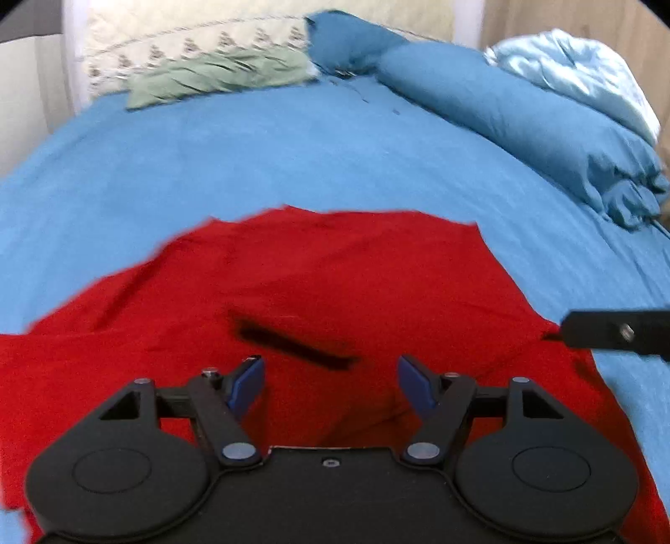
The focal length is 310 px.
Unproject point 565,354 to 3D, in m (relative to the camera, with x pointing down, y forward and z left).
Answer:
(0.056, 0.206, -0.199)

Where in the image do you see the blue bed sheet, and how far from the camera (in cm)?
(251, 159), 41.9 cm

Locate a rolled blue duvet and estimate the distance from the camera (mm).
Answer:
[524,117], 443 mm

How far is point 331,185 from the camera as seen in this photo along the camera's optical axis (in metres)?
0.37

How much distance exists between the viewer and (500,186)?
421 mm

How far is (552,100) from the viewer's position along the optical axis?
42.1 cm

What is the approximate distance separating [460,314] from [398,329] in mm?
59

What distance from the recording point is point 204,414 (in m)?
0.07

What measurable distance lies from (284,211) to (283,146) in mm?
210

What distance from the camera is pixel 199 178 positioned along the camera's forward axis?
374 millimetres

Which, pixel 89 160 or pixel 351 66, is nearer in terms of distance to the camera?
pixel 89 160

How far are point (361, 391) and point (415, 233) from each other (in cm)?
18.6

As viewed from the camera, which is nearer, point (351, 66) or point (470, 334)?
point (470, 334)

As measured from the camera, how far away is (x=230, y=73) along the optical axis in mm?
772

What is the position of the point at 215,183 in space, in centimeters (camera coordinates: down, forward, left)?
(-13.6, 36.4, 15.1)

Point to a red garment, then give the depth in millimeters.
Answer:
(335, 272), 258 millimeters

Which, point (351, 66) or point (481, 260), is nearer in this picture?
point (481, 260)

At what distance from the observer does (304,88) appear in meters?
0.81

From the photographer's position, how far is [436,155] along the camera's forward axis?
1.585 ft

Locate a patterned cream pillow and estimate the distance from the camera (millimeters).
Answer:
[168, 50], 872 millimeters

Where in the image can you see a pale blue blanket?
[578,80]

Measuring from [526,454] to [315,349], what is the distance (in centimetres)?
15.2

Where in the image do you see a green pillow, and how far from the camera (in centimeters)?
(218,78), 76.7 centimeters
